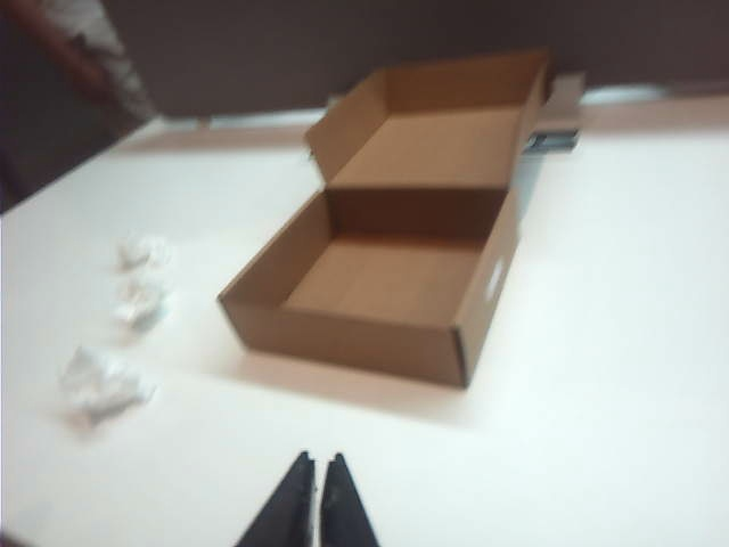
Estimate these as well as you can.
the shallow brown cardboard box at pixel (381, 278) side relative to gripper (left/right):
right
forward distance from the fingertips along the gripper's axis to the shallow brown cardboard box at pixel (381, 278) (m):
0.352
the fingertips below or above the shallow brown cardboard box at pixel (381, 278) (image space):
below
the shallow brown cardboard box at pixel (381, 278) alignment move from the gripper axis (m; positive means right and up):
(0.011, -0.180)
